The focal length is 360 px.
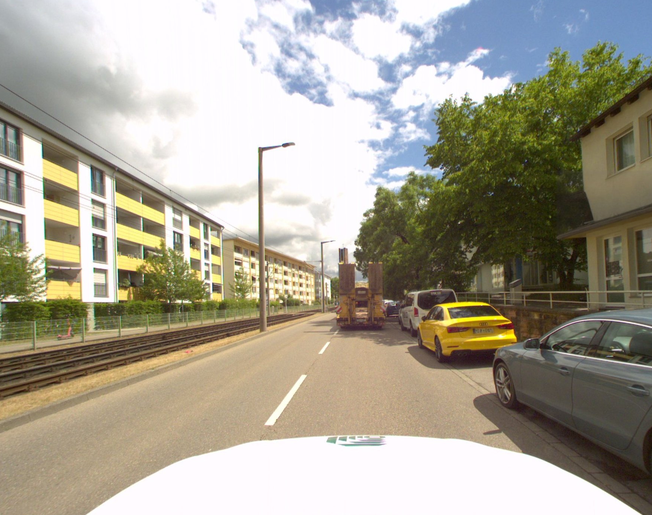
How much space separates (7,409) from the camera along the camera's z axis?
560 cm

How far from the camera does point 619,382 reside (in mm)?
2613

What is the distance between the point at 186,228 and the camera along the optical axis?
46.5 metres

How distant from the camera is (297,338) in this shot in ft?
47.9

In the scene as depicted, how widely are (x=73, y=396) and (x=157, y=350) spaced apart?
643cm

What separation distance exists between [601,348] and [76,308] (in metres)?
27.5

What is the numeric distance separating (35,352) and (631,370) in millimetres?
17916

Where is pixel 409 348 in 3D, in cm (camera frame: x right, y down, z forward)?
(262, 281, 1091)

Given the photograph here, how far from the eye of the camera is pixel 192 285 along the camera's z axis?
3591cm

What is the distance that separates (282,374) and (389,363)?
2571mm

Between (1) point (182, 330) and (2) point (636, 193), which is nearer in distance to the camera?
(2) point (636, 193)

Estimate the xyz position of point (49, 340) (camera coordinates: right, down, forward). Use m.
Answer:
(-13.77, 4.17, 18.80)

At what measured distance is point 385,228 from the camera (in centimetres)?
2385

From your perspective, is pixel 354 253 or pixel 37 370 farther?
pixel 354 253

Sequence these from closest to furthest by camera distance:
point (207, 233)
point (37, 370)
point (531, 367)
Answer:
1. point (531, 367)
2. point (37, 370)
3. point (207, 233)

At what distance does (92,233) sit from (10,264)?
11.4m

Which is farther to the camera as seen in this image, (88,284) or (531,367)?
(88,284)

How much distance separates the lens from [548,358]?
3.72m

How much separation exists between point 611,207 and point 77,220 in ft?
108

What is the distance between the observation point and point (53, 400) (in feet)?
19.6

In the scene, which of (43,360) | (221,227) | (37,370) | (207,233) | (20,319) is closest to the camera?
(37,370)

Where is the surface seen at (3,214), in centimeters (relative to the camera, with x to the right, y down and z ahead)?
(-1930, -239, 2364)

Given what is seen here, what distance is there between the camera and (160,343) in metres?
15.3
